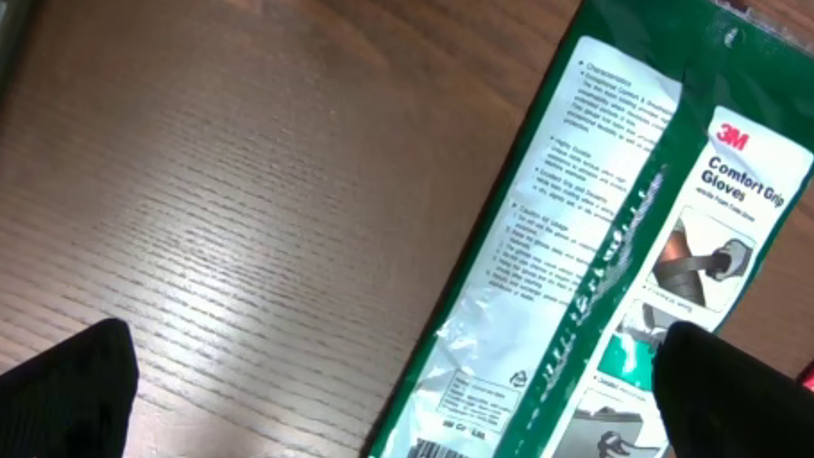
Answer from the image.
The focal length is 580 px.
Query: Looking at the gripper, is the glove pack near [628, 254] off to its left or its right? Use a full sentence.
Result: In this image, the glove pack near [628, 254] sits on the gripper's right.
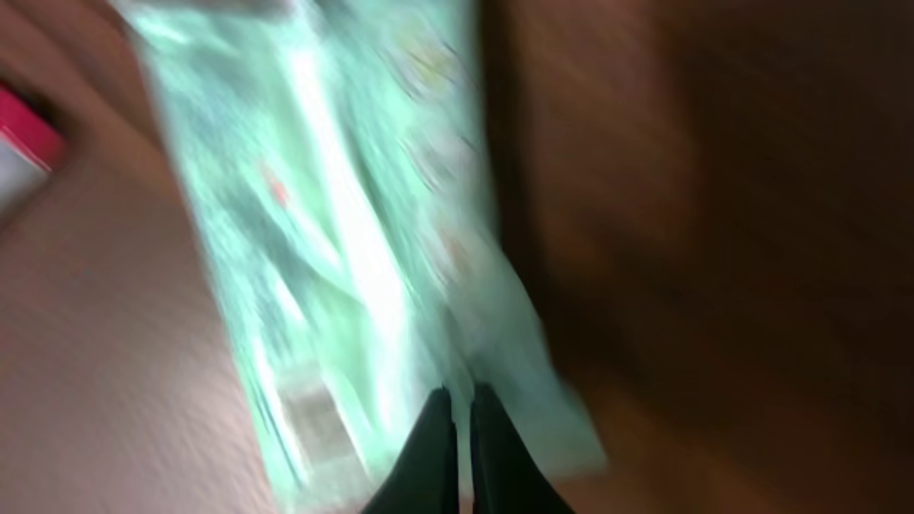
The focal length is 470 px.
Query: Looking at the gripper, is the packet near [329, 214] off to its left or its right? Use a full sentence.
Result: In this image, the packet near [329, 214] sits on the gripper's left.
